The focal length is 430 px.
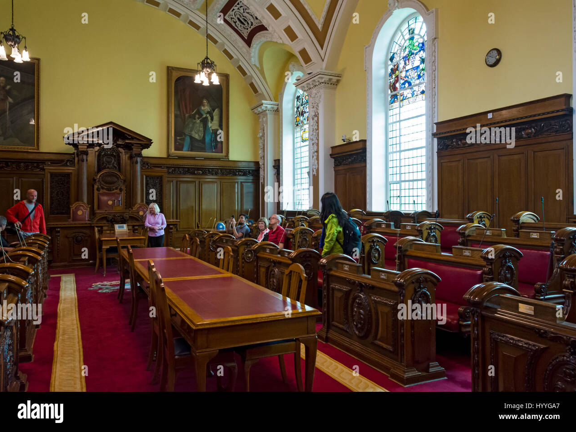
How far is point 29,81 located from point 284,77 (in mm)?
8689

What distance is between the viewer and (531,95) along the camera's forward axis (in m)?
7.82

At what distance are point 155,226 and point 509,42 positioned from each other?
8002 millimetres

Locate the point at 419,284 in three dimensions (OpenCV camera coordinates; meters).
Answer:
(1.14, 0.60, 3.71)

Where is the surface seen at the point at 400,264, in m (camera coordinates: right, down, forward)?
(1.38, 0.59, 5.24)

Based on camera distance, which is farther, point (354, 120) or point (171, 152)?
point (171, 152)

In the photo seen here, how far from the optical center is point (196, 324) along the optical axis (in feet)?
8.95

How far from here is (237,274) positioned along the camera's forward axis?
6626 millimetres

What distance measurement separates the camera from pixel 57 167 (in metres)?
13.2

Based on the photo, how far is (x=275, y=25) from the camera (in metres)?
13.8

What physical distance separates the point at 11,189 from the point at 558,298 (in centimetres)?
1482

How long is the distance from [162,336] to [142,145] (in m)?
11.9

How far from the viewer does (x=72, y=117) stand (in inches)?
567

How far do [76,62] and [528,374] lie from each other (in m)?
16.0

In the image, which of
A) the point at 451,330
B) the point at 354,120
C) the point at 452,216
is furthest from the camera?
the point at 354,120

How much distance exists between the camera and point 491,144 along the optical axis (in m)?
8.60

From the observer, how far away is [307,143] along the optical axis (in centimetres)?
1569

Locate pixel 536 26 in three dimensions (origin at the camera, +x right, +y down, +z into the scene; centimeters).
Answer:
(448, -342, 774)

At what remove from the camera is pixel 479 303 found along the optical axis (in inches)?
105

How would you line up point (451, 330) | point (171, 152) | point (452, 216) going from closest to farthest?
point (451, 330) → point (452, 216) → point (171, 152)

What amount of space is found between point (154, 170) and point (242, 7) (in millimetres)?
6347

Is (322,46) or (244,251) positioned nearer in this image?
(244,251)

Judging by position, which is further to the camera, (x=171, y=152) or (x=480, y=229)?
(x=171, y=152)
